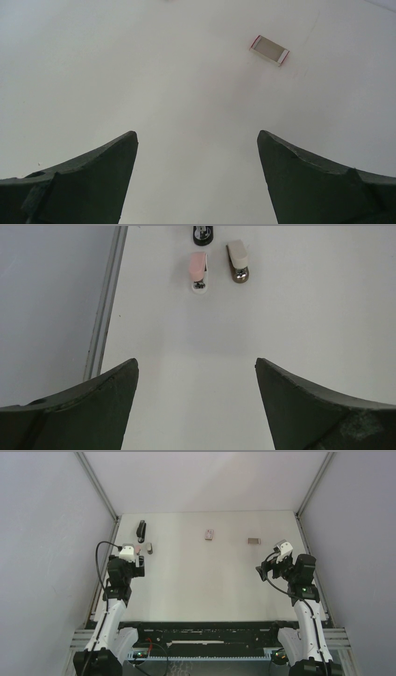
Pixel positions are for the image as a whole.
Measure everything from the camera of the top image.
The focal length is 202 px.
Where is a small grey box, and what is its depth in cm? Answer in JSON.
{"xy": [269, 50], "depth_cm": 39.7}
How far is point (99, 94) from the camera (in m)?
0.356
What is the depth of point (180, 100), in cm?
35.7
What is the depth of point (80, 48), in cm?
38.5
